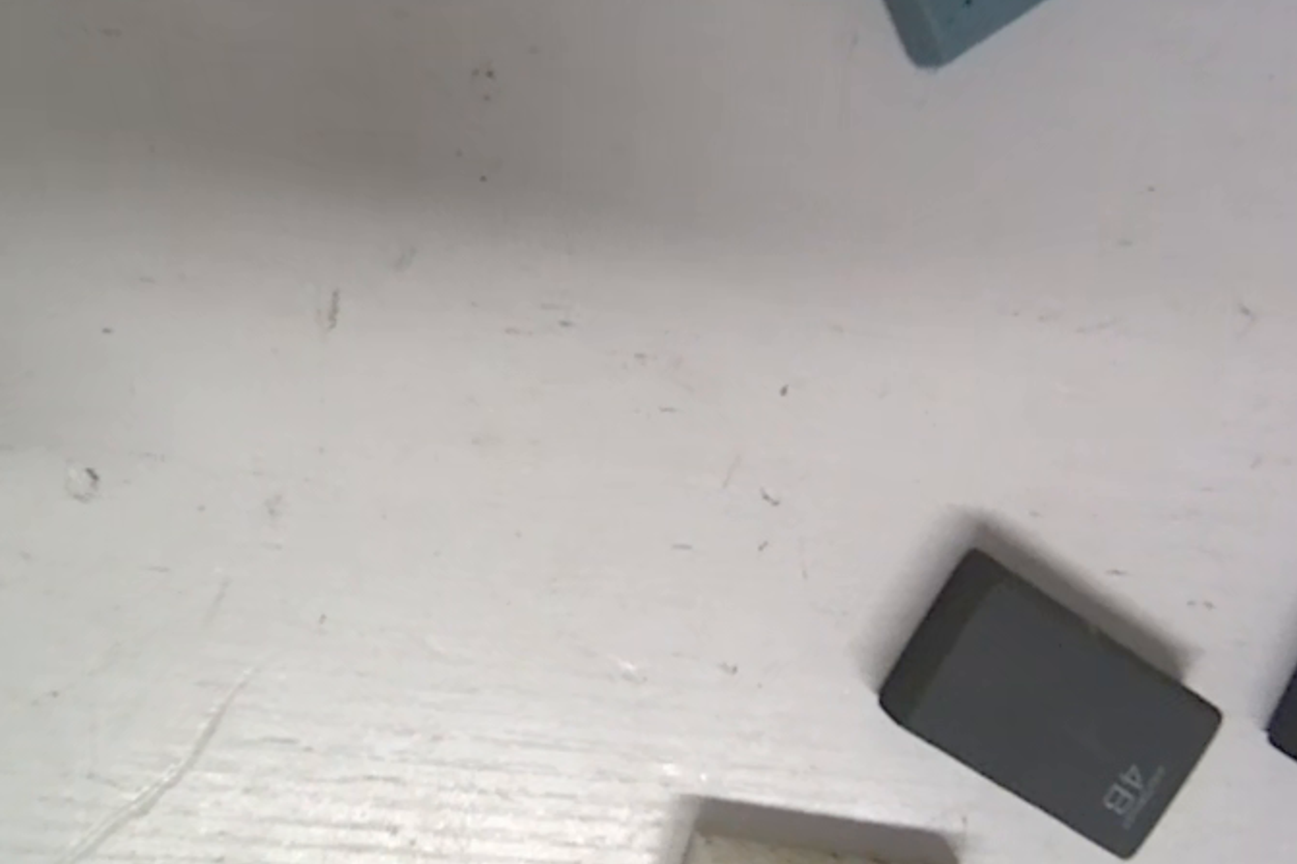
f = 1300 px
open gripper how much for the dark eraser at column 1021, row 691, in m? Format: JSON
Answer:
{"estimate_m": 0.024}
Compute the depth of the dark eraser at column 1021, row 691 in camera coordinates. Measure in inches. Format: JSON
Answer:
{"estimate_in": 7.1}
